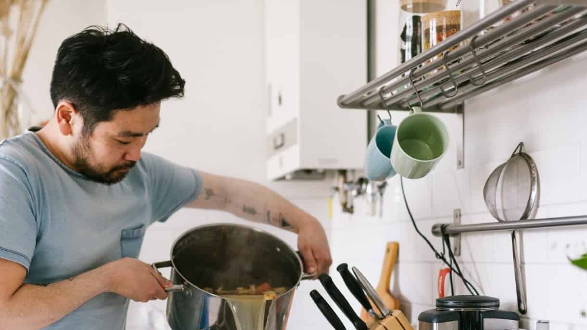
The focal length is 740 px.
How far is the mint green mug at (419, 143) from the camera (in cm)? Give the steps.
Endpoints: (438, 117), (396, 173)
Real span ≈ 15.9 cm
Apparent span = sqrt((438 - 396)^2 + (173 - 117)^2) = 70 px
Depth = focal length * real span / apparent span = 740 * 15.9 / 70 = 168.1 cm
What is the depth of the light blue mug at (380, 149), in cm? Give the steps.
Endpoints: (381, 118), (379, 181)
Real span ≈ 16.1 cm
Apparent span = sqrt((381 - 379)^2 + (181 - 118)^2) = 63 px
Depth = focal length * real span / apparent span = 740 * 16.1 / 63 = 189.1 cm
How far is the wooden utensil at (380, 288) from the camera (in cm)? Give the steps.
Endpoints: (398, 242), (369, 322)
Real span ≈ 25.7 cm
Apparent span = sqrt((398 - 369)^2 + (322 - 242)^2) = 85 px
Depth = focal length * real span / apparent span = 740 * 25.7 / 85 = 223.7 cm
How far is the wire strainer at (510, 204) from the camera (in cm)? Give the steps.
Endpoints: (520, 142), (519, 312)
Real span ≈ 35.9 cm
Apparent span = sqrt((520 - 519)^2 + (312 - 142)^2) = 170 px
Depth = focal length * real span / apparent span = 740 * 35.9 / 170 = 156.3 cm
